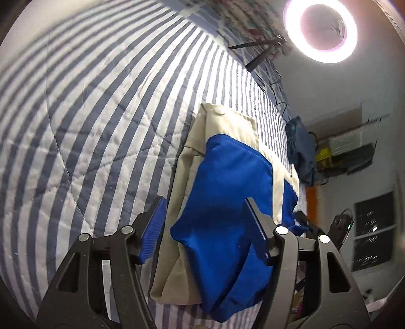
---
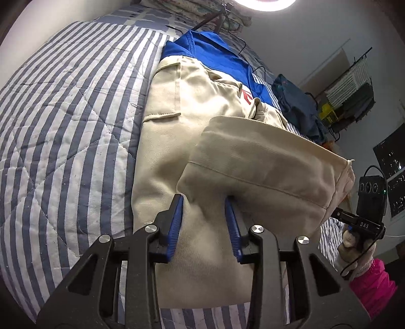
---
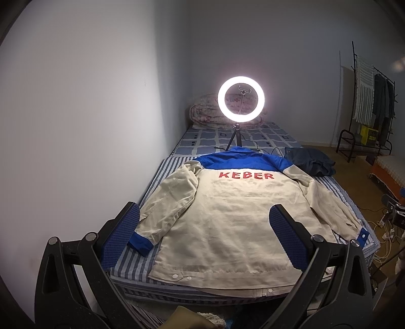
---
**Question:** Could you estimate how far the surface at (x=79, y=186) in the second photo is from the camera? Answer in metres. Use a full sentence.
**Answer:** The range from the camera to the surface at (x=79, y=186) in the second photo is 0.109 m.

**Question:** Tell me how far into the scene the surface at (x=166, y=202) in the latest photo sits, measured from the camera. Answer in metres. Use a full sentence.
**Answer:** The distance between the lens and the surface at (x=166, y=202) in the latest photo is 0.581 m.

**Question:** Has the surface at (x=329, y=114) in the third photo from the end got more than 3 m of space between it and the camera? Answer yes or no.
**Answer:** No

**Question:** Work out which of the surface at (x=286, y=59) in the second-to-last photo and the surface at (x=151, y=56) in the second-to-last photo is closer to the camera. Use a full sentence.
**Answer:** Of the surface at (x=286, y=59) in the second-to-last photo and the surface at (x=151, y=56) in the second-to-last photo, the camera is closer to the surface at (x=151, y=56) in the second-to-last photo.

